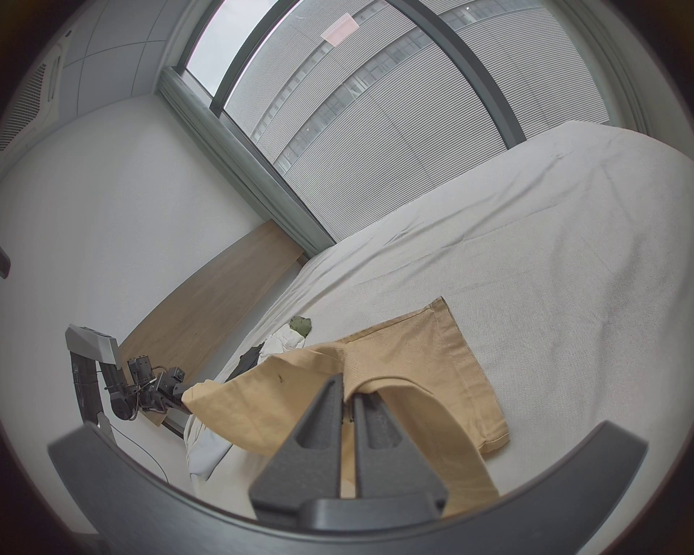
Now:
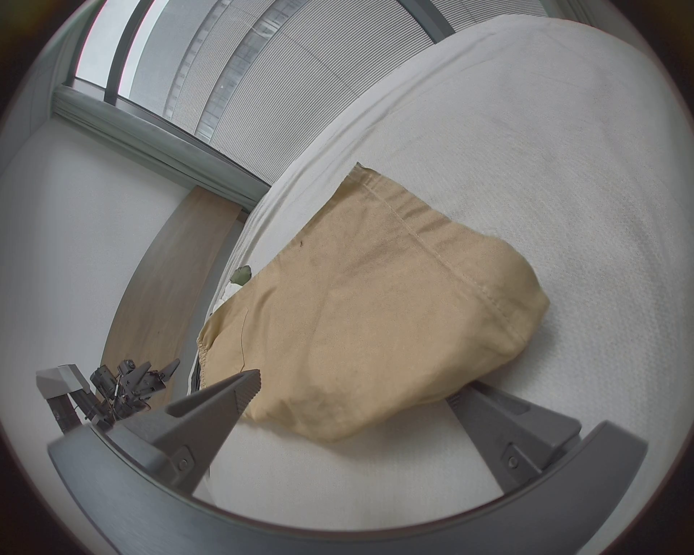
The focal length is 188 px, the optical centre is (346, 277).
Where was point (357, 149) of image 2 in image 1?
[432, 264]
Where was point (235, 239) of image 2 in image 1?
[290, 278]
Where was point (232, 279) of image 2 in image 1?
[292, 324]
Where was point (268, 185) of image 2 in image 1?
[333, 240]
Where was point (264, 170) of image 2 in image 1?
[330, 222]
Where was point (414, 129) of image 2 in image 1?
[481, 272]
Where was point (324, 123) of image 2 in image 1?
[396, 202]
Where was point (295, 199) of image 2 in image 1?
[367, 279]
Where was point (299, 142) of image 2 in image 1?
[370, 212]
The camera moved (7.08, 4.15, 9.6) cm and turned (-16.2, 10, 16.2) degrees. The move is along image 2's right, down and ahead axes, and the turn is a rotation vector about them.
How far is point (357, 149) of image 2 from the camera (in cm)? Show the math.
Match in image 1: (432, 264)
Lens distortion: too large to triangulate
Depth by eye ≈ 28.6 cm
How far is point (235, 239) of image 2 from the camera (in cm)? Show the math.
Match in image 1: (290, 278)
Lens distortion: too large to triangulate
Depth by eye ≈ 114.3 cm
